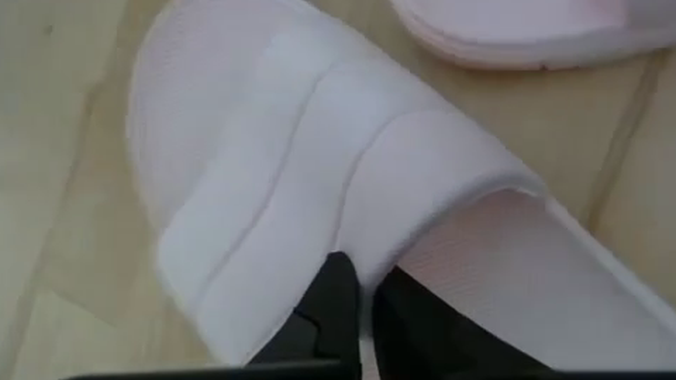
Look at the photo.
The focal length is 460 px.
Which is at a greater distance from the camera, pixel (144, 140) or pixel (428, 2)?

pixel (144, 140)

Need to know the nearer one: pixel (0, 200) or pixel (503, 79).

pixel (503, 79)

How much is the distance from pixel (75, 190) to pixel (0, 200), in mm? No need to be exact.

46

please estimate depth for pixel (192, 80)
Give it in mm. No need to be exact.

167

